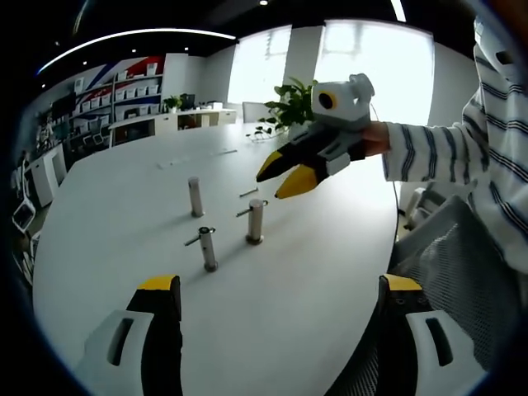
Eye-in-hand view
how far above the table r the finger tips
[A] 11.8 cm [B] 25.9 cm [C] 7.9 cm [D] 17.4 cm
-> [C]
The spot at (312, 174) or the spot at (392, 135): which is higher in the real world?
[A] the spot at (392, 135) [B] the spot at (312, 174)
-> [A]
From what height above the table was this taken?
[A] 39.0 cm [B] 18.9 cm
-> [B]
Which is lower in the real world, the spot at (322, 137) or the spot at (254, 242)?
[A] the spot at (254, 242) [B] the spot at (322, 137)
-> [A]
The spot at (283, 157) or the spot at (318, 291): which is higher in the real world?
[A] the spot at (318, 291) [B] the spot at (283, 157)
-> [B]
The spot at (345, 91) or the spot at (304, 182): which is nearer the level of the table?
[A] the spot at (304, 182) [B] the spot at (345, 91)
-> [A]
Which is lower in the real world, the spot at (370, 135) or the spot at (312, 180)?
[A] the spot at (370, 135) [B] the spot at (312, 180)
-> [B]
